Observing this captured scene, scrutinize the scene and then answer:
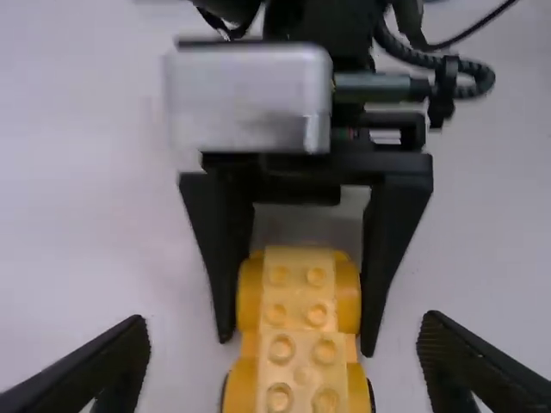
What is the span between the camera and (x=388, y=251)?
0.430 feet

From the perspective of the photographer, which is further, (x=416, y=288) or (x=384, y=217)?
(x=416, y=288)

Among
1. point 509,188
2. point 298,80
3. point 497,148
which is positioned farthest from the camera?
point 497,148

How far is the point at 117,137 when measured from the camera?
9.71 inches

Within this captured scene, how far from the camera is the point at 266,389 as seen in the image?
12.1cm

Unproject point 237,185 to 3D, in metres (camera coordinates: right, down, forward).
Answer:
(-0.022, -0.012, 0.160)

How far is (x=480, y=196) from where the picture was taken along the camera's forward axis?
0.700 feet

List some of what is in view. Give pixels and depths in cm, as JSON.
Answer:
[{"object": "yellow taxi", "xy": [301, 288], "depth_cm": 13.9}]

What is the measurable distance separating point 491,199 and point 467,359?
0.17 m

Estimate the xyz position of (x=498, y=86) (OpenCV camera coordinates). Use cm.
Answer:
(18.0, -10.3, 27.7)

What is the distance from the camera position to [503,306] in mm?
173

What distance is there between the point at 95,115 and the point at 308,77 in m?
0.24

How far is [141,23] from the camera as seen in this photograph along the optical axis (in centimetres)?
33.9

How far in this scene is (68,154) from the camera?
237mm

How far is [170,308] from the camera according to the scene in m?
0.17

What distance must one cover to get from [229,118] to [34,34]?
37.0 centimetres

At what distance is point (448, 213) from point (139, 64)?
0.925 feet

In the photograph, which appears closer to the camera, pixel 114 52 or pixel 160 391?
pixel 160 391
